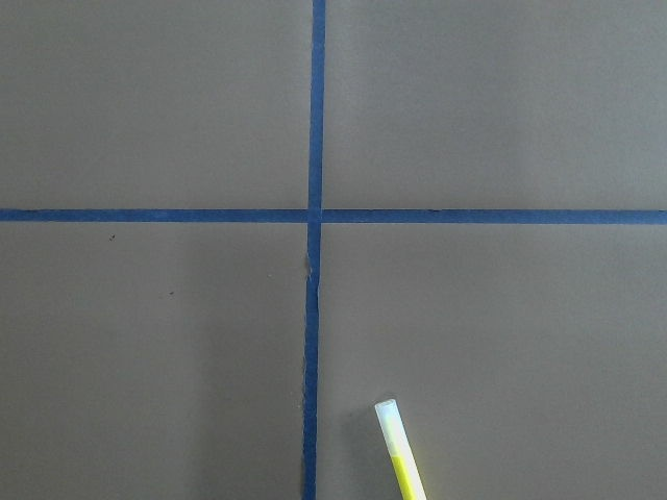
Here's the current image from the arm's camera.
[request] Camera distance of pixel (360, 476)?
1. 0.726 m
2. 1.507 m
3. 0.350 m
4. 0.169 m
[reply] 3.
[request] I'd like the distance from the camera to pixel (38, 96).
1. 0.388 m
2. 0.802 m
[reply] 1.
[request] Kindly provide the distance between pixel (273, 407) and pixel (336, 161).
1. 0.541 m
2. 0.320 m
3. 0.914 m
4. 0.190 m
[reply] 4.
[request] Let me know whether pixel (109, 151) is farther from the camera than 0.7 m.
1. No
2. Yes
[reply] 1.
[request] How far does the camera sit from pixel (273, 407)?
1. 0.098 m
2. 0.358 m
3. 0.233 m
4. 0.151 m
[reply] 2.
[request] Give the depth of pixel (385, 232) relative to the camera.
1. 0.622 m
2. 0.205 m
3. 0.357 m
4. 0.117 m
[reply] 3.
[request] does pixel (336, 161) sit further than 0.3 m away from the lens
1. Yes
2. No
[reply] 1.
